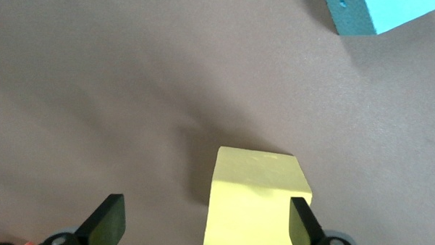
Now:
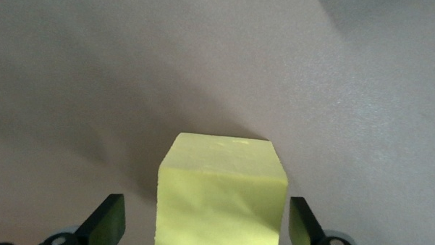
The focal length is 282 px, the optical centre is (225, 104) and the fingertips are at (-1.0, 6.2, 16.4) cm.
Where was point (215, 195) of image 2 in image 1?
[254, 202]
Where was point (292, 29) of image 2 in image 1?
[318, 65]
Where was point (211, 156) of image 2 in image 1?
[249, 170]
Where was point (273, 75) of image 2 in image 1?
[300, 102]
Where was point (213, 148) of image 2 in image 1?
[250, 162]
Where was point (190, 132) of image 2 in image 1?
[228, 146]
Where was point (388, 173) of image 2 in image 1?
[394, 187]
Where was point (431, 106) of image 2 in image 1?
[434, 133]
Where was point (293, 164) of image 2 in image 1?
[313, 176]
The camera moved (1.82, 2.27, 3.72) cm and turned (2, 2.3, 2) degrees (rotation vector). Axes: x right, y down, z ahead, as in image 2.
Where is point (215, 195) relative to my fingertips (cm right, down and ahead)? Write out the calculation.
In image 1: (254, 202)
Lens distortion: small
Without the rotation = (254, 202) rotated by (-2, -2.3, -2) degrees = (247, 212)
Shift in x = 247 - 215 = 32 px
Pixels from centre = 247 - 225 = 22 px
Depth = (focal length · move right - pixels from centre · move ahead) / shift = (282 · 1.82 - 22 · 3.72) / 32 = (513.24 - 81.84) / 32 = 431.4 / 32 = 13.5 cm
Right of the camera = (x - centre x) · depth / focal length = (215 - 225) · 13.5 / 282 = -0.5 cm
Down from the camera = (y - centre y) · depth / focal length = (195 - 104) · 13.5 / 282 = 4.4 cm
Offset = (right, down, depth) - fingertips = (-0.5, 4.4, 13.5) - (-1.0, 6.2, 16.4) = (0.5, -1.8, -2.9) cm
Between the fingers? no
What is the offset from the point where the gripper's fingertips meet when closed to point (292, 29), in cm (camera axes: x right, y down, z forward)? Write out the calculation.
In image 1: (318, 65)
Lens distortion: small
Without the rotation = (318, 65) rotated by (-2, -2.3, -2) degrees = (304, 72)
Shift in y = 72 - 29 = 43 px
Pixels from centre = 72 - 104 = -32 px
Depth = (focal length · move down - pixels from centre · move ahead) / shift = (282 · 2.27 - (-32) · 3.72) / 43 = (640.14 - (-119.04)) / 43 = 759.18 / 43 = 17.7 cm
Right of the camera = (x - centre x) · depth / focal length = (292 - 225) · 17.7 / 282 = 4.2 cm
Down from the camera = (y - centre y) · depth / focal length = (29 - 104) · 17.7 / 282 = -4.7 cm
Offset = (right, down, depth) - fingertips = (4.2, -4.7, 17.7) - (-1.0, 6.2, 16.4) = (5.2, -10.9, 1.3) cm
Between the fingers? no
